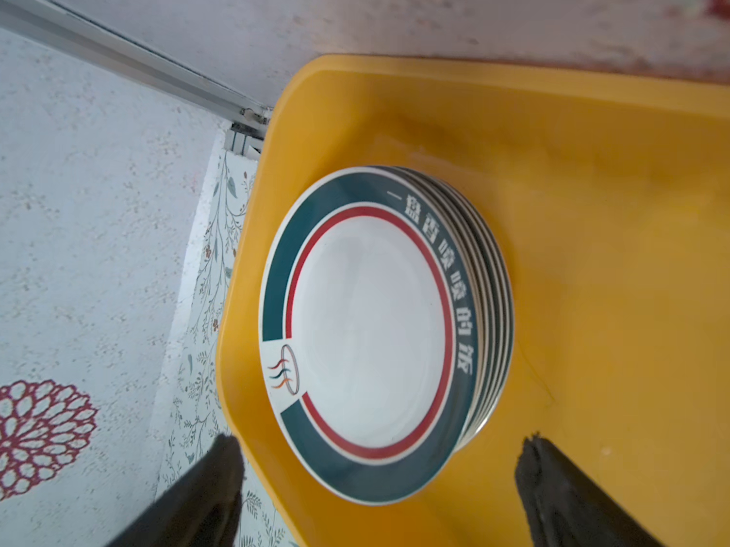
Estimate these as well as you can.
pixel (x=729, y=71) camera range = 0.08m.
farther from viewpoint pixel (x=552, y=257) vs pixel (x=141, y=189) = Pixel (x=141, y=189).
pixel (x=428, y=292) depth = 0.17m.
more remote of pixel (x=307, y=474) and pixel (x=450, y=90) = Pixel (x=307, y=474).
